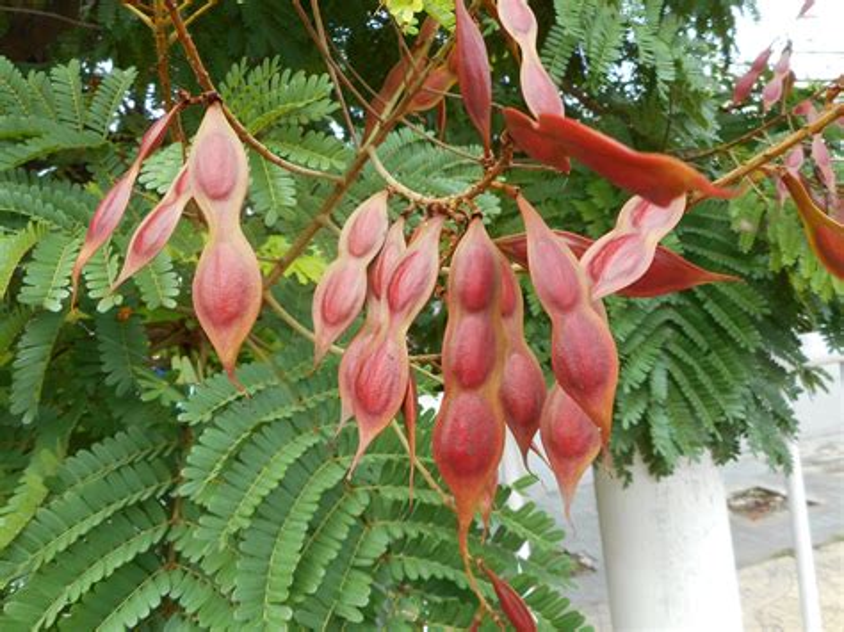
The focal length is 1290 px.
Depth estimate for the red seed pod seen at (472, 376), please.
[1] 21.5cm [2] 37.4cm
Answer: [2] 37.4cm
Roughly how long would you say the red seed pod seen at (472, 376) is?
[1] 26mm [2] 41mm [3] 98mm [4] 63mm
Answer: [3] 98mm
